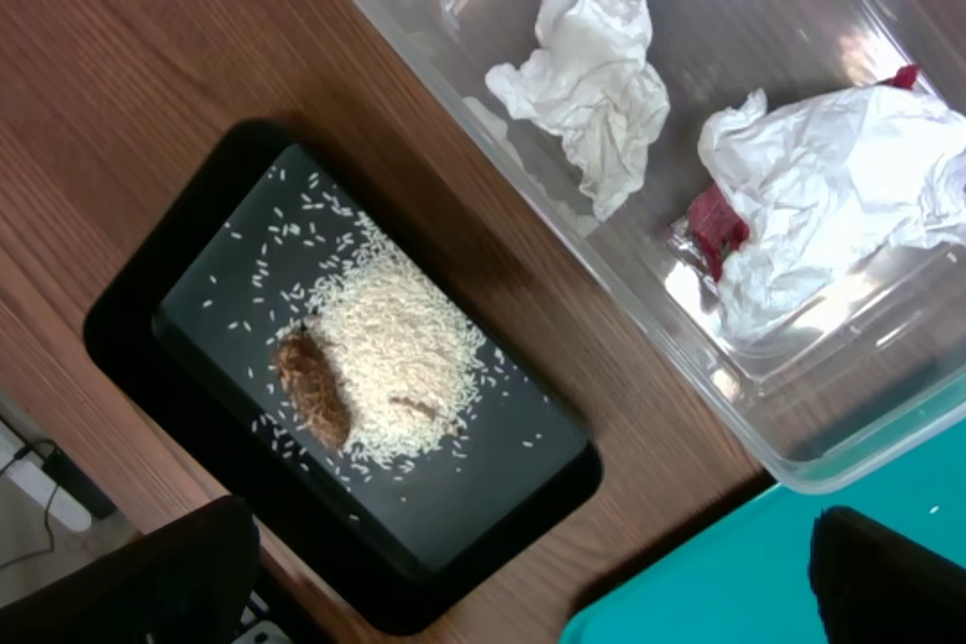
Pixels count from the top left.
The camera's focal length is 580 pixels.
[request] Please check if the brown scrap seen at x=315, y=394's width goes beyond 10 mm.
A) Yes
B) No
[reply] A)
[request] Pick the farther one: the tissues seen at x=580, y=88 or the black tray seen at x=142, y=315.
A) the black tray
B) the tissues
[reply] A)
[request] Guess how far the red wrapper seen at x=714, y=224 is from the lens.
A) 562 mm
B) 276 mm
C) 135 mm
D) 1147 mm
[reply] B)
[request] What is the depth value of the rice seen at x=403, y=358?
A) 183 mm
B) 348 mm
[reply] B)
[request] Can you tell how far the brown scrap seen at x=315, y=394 is from the camera?
A) 172 mm
B) 344 mm
[reply] B)
[request] Now find how far the rice seen at x=403, y=358 is from the red wrapper seen at x=714, y=224.
A) 124 mm
B) 52 mm
C) 192 mm
D) 80 mm
[reply] C)
[request] The black tray seen at x=142, y=315 from the brown scrap seen at x=315, y=394, distance?
A) 208 mm
B) 74 mm
C) 124 mm
D) 347 mm
[reply] C)
[request] wondering how long the brown scrap seen at x=315, y=394 is
A) 72 mm
B) 111 mm
[reply] A)
